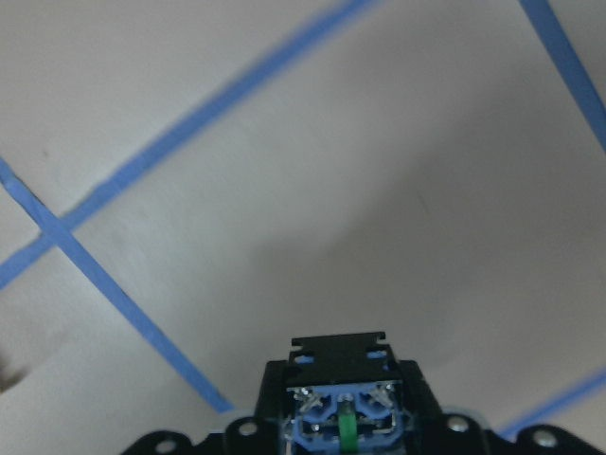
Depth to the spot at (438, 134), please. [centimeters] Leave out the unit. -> 20.5
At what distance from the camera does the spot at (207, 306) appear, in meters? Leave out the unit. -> 0.229
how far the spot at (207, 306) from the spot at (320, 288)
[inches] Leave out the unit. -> 2.3
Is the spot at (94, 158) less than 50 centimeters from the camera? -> Yes
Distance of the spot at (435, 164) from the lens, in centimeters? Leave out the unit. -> 20.9
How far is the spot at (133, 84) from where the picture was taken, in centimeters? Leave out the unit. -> 20.2
